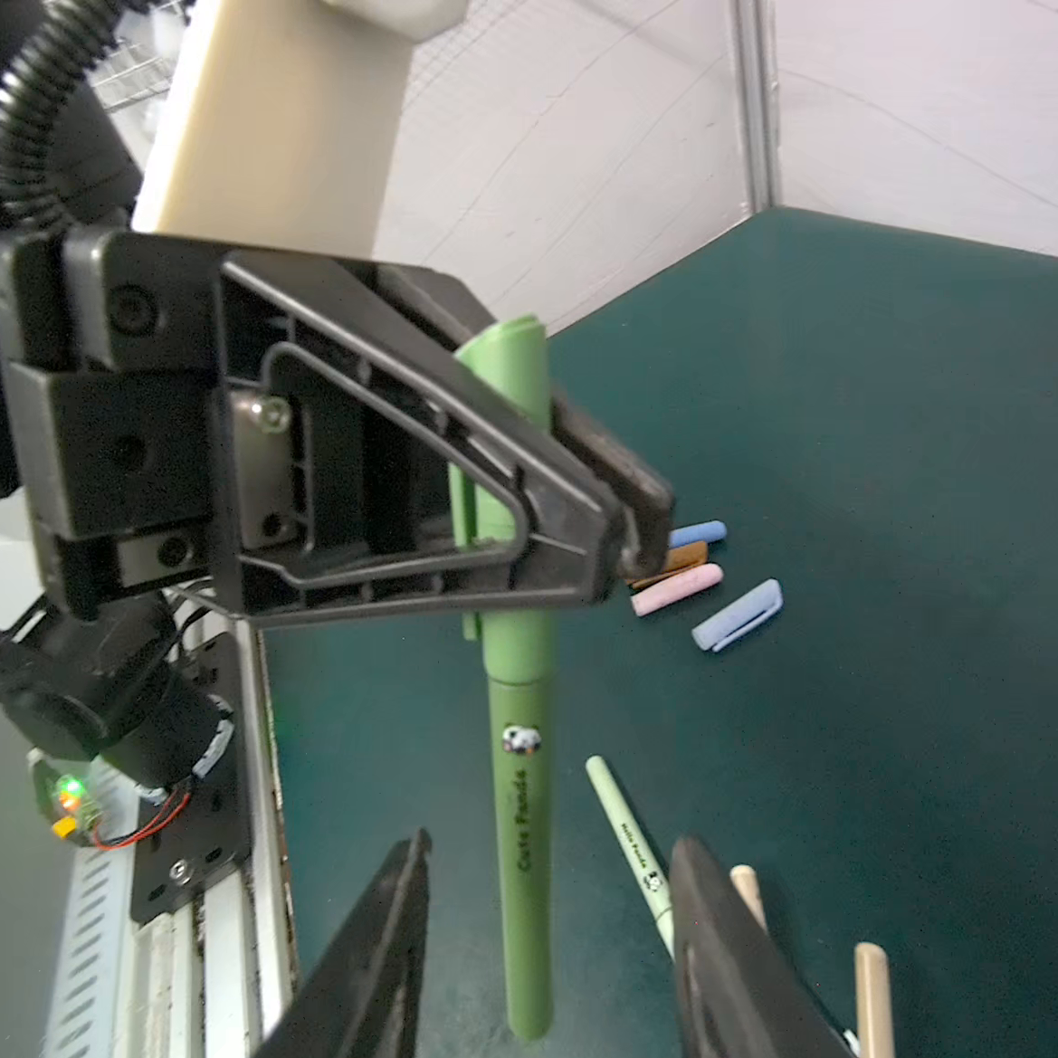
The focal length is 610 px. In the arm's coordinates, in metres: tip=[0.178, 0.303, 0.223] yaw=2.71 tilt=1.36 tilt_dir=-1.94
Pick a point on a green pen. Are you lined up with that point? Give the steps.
Green pen: pixel (518, 752)
Spot straight below the gripper: below the image
Gap right in the image ≈ -0.003 m
Gap up in the image ≈ 0.019 m
Image right, in the arm's axes = (cos(yaw), sin(yaw)) = (cos(2.71), sin(2.71)) = (-0.908, 0.418)
Image up, in the arm's axes = (-sin(yaw), cos(yaw)) = (-0.418, -0.908)
Move = gap right × image right + gap up × image up = -0.003 × (-0.908, 0.418) + 0.019 × (-0.418, -0.908) = (-0.005, -0.019) m
Target = tip + move = (0.178, 0.303) + (-0.005, -0.019) = (0.173, 0.284) m
Distance to move = √((-0.005)² + (-0.019)²) = 0.01965 m
Lined up (within 0.02 m)? 0.01965 < 0.02, so yes
